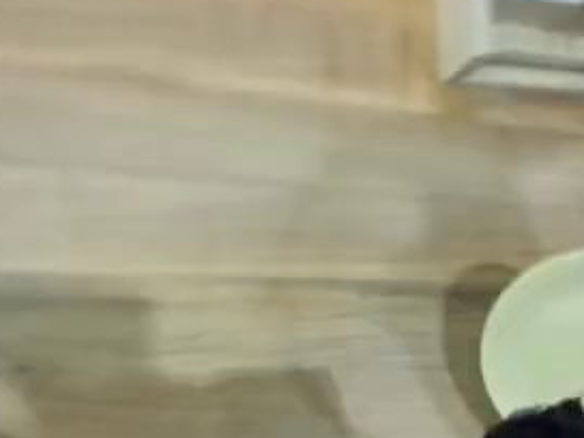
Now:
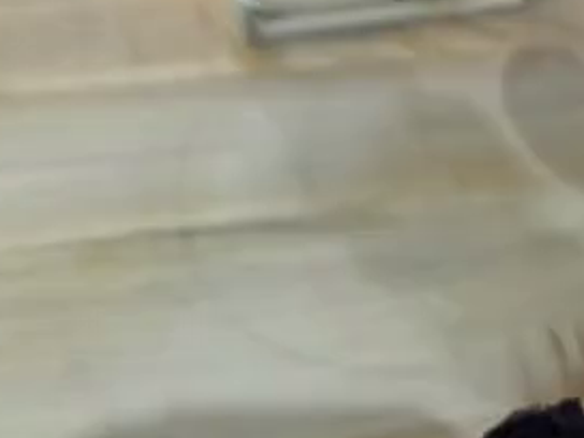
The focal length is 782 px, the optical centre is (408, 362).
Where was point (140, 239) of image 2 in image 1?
[317, 284]
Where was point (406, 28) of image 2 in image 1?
out of view
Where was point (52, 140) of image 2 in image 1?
[234, 152]
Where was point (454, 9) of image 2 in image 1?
out of view
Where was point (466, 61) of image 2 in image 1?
out of view
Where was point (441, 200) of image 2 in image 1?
out of view
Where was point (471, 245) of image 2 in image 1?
out of view
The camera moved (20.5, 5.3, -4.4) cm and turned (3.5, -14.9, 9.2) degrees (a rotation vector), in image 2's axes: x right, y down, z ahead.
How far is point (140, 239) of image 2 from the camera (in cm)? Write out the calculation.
Same point in image 1: (317, 284)
Lens distortion: small
With the camera's turn undone = (317, 284) rotated by (-3.5, 14.9, -9.2) degrees = (513, 331)
Parallax in x = 513 - 140 = 373 px
Pixels from centre = 513 - 408 = 105 px
Depth = (focal length · move right - pixels from centre · move ahead) / parallax = (782 · 20.5 - 105 · (-4.4)) / 373 = (16031 - (-462)) / 373 = 16493 / 373 = 44.2 cm
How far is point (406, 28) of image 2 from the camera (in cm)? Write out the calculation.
Same point in image 1: out of view, so can't triangulate
Depth by eye ≈ 48.7 cm
